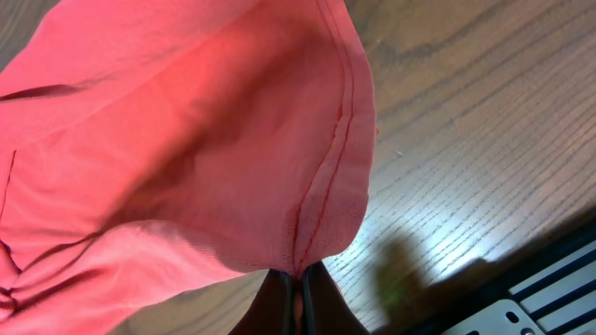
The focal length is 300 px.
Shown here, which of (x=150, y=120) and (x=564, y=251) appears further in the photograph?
(x=150, y=120)

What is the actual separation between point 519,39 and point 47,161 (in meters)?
0.423

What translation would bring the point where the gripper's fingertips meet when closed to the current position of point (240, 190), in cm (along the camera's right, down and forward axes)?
(-4.5, -1.5, 15.6)

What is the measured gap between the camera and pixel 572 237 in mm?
229

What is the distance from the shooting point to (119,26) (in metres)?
0.248

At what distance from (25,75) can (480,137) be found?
0.390m

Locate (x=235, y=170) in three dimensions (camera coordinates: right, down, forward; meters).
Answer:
(-0.050, 0.004, 0.255)

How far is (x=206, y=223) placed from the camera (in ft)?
0.864

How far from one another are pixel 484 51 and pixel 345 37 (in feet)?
0.333

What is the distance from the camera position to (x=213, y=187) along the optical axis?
26.2 centimetres

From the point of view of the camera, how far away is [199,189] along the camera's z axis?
0.267m

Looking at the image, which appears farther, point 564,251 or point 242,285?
point 242,285

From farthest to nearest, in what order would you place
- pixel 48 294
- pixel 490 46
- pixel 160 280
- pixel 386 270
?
1. pixel 48 294
2. pixel 160 280
3. pixel 386 270
4. pixel 490 46

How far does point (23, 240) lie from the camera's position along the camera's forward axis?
0.315 meters

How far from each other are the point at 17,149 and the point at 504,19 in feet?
1.443

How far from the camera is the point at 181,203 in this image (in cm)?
27.4

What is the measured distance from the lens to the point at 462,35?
22.0 cm

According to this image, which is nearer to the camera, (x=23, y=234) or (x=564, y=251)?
(x=564, y=251)

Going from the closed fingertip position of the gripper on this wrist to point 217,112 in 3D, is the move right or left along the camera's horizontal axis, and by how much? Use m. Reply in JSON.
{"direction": "left", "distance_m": 0.067}

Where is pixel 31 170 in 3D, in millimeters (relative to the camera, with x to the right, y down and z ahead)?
(-265, 5, 300)

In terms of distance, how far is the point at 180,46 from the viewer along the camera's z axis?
254 millimetres

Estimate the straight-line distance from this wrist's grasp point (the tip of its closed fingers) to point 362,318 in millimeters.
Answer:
231

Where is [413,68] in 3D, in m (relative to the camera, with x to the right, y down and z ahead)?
(0.090, -0.075, 0.231)

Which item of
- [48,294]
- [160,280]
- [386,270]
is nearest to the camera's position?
[386,270]

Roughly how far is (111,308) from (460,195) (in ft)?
1.182

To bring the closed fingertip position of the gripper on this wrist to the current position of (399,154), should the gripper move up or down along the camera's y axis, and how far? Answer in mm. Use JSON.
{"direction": "up", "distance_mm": 44}

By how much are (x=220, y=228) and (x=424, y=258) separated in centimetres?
17.8
